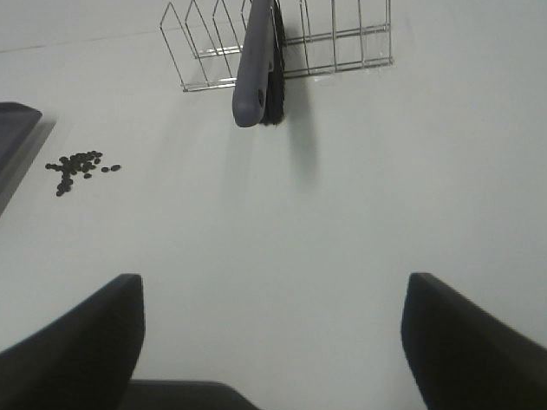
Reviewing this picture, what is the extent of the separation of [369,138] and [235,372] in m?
0.30

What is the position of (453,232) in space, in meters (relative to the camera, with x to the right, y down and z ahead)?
(0.175, 0.027, 0.426)

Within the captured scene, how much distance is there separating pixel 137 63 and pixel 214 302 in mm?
445

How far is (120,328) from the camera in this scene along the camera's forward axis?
102 mm

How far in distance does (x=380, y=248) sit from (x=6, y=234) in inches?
17.36

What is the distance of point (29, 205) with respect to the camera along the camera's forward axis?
0.55 meters

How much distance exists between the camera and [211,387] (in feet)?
1.27

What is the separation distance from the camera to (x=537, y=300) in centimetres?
37.7

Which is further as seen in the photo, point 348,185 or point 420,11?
point 420,11

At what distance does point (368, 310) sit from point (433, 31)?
419 millimetres

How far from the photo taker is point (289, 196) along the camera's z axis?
48.7 centimetres

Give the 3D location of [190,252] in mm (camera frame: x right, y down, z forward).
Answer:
(-90, 51, 469)

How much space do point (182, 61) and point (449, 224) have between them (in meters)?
0.47

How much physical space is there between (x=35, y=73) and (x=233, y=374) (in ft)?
2.03

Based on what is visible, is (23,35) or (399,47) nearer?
(399,47)

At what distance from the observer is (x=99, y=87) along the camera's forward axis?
671 millimetres

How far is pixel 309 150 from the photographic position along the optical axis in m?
0.52

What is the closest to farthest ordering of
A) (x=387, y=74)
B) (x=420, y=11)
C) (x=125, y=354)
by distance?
(x=125, y=354), (x=387, y=74), (x=420, y=11)

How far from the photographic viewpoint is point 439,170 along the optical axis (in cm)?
47.0

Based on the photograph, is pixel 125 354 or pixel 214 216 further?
pixel 214 216

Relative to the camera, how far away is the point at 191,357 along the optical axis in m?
0.41

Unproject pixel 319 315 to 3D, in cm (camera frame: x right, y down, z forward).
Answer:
(4.2, 10.2, 40.5)

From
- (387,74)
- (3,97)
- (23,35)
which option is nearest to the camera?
(387,74)
